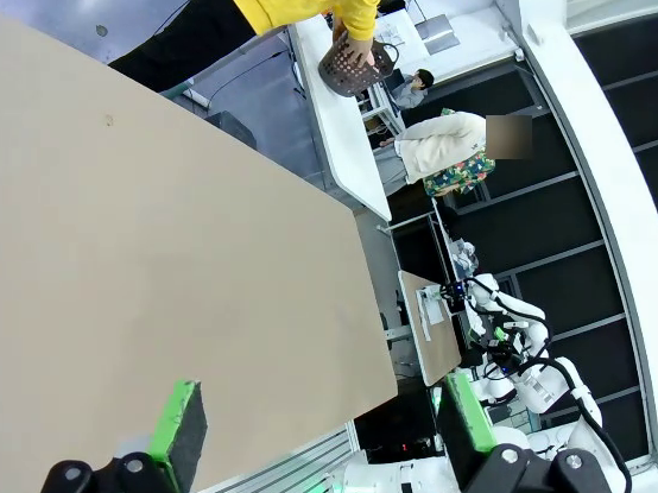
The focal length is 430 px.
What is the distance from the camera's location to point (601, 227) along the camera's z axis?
3.919m

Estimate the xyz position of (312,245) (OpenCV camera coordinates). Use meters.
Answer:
(-0.037, -0.003, 0.993)

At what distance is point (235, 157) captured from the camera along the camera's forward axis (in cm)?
80.2

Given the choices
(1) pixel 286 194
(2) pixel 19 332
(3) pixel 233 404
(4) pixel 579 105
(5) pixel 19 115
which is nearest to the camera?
(2) pixel 19 332

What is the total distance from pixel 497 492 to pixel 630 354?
485.0 centimetres

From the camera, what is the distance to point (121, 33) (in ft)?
6.043

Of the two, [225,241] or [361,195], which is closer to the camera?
[225,241]

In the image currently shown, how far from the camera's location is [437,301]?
263.6 centimetres

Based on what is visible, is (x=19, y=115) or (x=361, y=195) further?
(x=361, y=195)

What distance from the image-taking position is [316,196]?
1112mm

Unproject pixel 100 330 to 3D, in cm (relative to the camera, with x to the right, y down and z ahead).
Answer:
(-24.9, 9.0, 41.8)

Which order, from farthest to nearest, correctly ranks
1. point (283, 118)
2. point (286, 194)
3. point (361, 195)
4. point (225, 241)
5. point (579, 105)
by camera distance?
1. point (579, 105)
2. point (283, 118)
3. point (361, 195)
4. point (286, 194)
5. point (225, 241)

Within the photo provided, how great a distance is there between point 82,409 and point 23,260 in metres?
0.161

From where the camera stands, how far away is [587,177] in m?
3.965

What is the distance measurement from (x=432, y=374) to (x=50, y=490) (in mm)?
2149

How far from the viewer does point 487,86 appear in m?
4.512

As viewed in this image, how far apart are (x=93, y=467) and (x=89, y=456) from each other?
0.012 m

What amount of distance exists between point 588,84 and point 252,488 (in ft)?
16.120

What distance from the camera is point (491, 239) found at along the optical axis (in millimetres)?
4510

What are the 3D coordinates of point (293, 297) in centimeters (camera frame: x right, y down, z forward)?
(-6.8, 9.9, 83.6)

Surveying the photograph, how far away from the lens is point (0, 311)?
315 millimetres

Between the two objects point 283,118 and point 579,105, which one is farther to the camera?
point 579,105

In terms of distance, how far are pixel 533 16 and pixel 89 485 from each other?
5.055m
